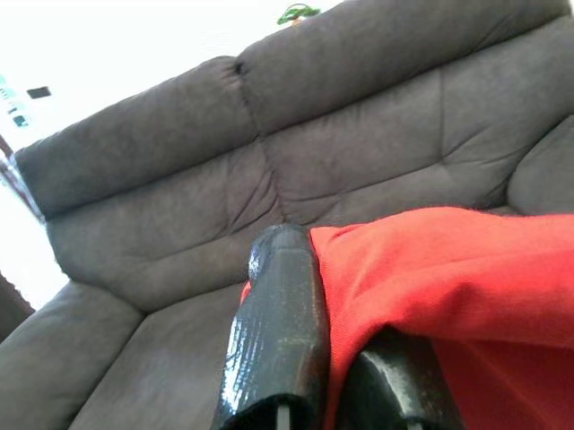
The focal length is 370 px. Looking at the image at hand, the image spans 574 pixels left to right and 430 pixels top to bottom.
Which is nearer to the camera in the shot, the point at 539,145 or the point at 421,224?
the point at 421,224

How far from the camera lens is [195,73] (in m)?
0.857

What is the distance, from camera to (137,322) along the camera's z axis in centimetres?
92.6

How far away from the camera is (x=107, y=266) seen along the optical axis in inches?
36.74

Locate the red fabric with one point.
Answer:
[448,270]

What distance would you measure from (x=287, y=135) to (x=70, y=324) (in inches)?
26.58

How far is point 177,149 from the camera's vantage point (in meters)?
0.874

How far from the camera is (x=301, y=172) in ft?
2.792

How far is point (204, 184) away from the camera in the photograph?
0.893 meters

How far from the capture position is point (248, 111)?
0.856 meters

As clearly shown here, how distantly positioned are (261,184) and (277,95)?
210 millimetres

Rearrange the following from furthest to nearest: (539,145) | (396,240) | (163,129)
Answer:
(163,129) → (539,145) → (396,240)

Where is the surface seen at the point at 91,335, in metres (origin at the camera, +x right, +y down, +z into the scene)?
(-0.459, 0.282, 0.838)

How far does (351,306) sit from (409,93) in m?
0.820

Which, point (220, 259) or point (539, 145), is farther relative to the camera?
point (220, 259)

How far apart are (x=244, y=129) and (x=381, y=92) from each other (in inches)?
12.81

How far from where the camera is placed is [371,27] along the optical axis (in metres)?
0.748

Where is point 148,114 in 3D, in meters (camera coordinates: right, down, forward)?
(-0.333, -0.236, 0.859)
